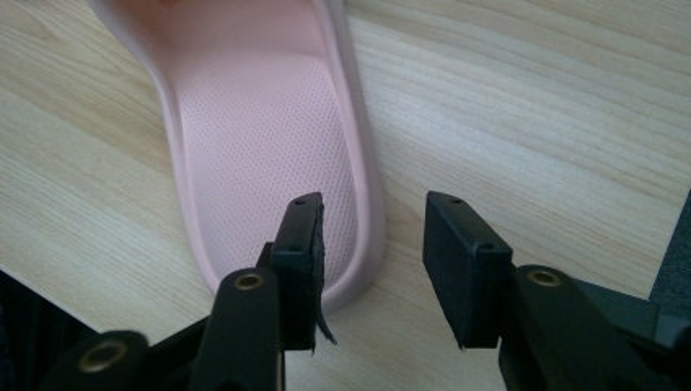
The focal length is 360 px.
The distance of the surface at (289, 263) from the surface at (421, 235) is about 10 cm.
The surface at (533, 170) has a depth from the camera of 17 cm.
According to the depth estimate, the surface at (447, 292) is 9 cm from the camera.
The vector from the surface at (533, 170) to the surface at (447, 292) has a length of 11 cm.
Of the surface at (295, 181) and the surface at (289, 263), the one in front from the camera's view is the surface at (289, 263).
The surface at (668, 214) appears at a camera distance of 16 cm.
